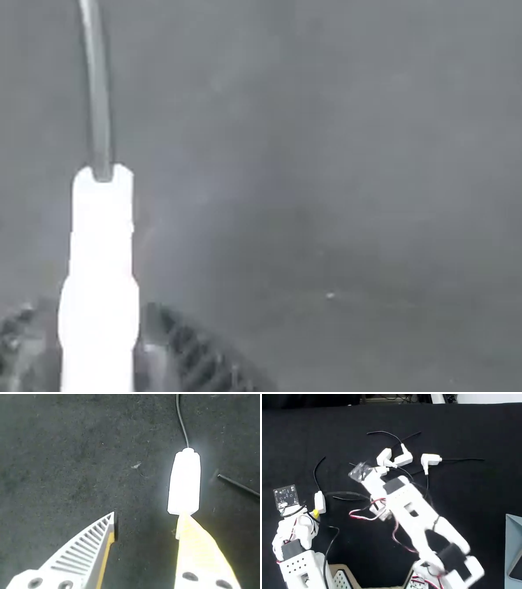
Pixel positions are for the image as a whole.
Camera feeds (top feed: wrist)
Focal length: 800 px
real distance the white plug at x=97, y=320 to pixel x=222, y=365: 0.8 inches.
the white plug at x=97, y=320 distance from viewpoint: 4.5 inches.
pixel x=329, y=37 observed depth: 5.9 inches.
